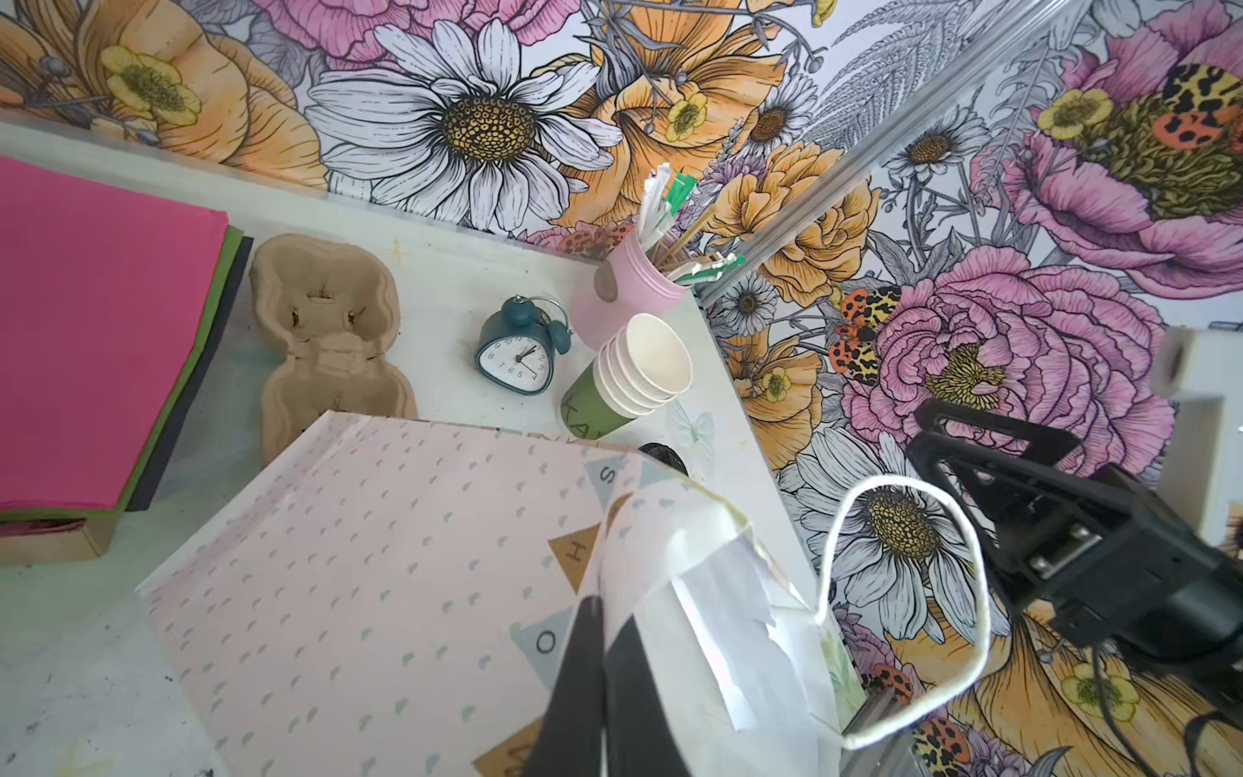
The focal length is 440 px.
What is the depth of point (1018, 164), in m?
0.598
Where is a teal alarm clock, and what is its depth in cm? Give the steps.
Position in the image: (520, 338)
Endpoints: (486, 320), (554, 357)
Size in the image = sqrt((554 - 486)^2 + (357 - 320)^2) = 77 px
Actual size: about 8.1 cm
Distance = focal length * actual size / size in the image = 440 * 8.1 / 77 = 46.3 cm
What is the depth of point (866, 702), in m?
0.661
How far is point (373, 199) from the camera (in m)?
0.532
